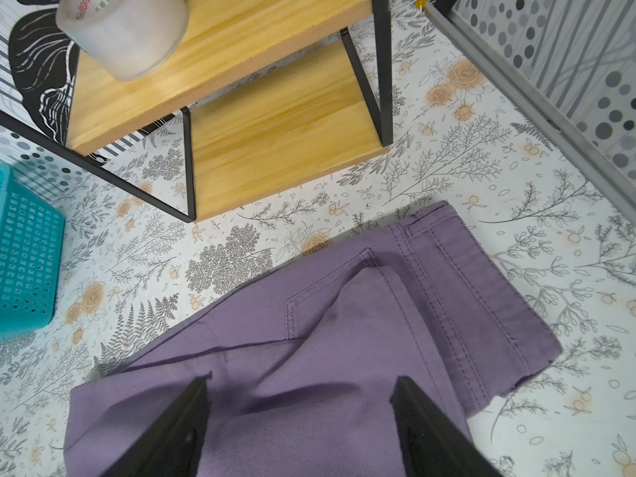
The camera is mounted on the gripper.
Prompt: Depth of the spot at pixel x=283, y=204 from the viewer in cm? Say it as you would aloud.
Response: thirty-six centimetres

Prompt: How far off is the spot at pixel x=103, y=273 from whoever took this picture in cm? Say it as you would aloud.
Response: forty-one centimetres

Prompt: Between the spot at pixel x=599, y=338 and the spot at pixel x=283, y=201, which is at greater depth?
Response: the spot at pixel x=283, y=201

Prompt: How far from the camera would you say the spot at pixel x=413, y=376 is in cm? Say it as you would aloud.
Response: twenty-three centimetres

